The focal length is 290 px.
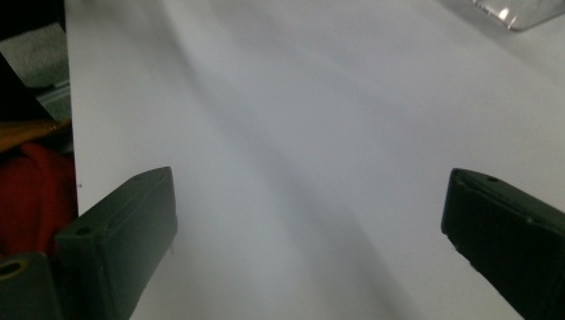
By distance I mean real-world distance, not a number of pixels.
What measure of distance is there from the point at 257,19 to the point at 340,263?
205 millimetres

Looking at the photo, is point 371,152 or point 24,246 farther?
point 24,246

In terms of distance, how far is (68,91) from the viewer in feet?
3.771

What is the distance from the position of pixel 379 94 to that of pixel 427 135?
42 mm

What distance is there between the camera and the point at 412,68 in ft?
0.663

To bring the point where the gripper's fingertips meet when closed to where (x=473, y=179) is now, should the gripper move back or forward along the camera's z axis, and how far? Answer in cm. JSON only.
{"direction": "back", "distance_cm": 3.2}

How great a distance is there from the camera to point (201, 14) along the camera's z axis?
0.849ft

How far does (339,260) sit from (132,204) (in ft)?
0.356

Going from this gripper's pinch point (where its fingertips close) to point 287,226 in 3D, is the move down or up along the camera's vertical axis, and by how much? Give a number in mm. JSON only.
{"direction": "down", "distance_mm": 30}

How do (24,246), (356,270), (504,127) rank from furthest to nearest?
(24,246), (504,127), (356,270)

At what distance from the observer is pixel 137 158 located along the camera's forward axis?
19.0cm

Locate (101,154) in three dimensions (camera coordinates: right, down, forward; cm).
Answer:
(-12.2, -0.4, 19.4)

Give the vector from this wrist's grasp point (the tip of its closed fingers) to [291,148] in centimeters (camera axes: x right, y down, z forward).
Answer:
(-0.3, -1.3, 6.9)

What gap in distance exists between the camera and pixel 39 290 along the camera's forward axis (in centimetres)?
4.8

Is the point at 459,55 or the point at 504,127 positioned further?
the point at 459,55

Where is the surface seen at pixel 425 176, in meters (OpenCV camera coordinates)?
(0.081, 0.010, 0.163)

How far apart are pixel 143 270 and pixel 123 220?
0.015m

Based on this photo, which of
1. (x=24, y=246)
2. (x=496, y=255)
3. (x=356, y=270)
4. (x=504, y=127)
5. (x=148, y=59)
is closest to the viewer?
(x=496, y=255)

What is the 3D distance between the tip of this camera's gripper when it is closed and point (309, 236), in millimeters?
54

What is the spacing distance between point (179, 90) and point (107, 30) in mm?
116

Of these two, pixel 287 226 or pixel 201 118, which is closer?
pixel 287 226

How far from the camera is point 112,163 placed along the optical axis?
0.190m

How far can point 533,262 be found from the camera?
0.205 ft

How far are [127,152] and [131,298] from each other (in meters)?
0.148

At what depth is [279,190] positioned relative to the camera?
0.168 metres

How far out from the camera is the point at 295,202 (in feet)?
0.537

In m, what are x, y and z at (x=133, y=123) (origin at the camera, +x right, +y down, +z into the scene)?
(-0.105, -0.025, 0.205)
